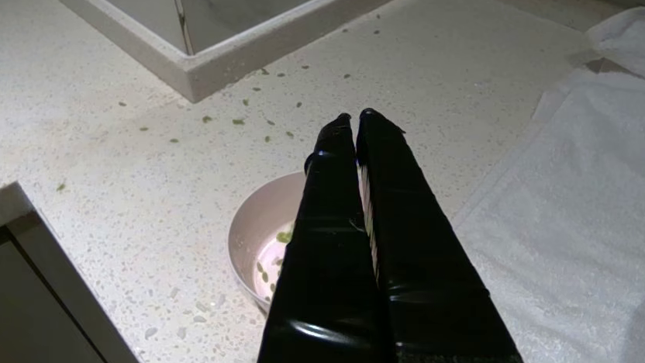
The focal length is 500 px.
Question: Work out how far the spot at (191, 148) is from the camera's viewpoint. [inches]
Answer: 18.2 inches or so.

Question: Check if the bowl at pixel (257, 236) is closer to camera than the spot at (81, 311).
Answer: yes

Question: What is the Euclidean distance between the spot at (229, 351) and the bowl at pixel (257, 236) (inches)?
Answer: I get 3.3 inches.

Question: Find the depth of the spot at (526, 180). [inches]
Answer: 16.5 inches, roughly.

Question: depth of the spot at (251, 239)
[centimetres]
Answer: Looks like 37.1 centimetres.

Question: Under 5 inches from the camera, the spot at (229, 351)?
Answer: no

